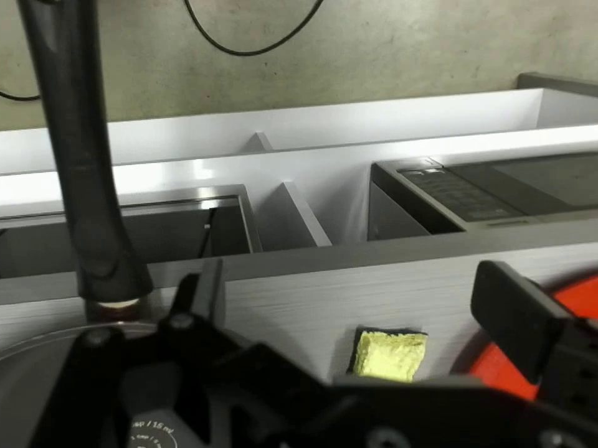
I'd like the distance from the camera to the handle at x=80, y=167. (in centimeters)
20.3

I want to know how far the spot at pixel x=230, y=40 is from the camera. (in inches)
44.9

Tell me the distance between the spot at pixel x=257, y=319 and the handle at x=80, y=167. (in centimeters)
18.3

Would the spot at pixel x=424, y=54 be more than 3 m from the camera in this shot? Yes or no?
No

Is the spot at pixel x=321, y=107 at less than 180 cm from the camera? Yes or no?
Yes

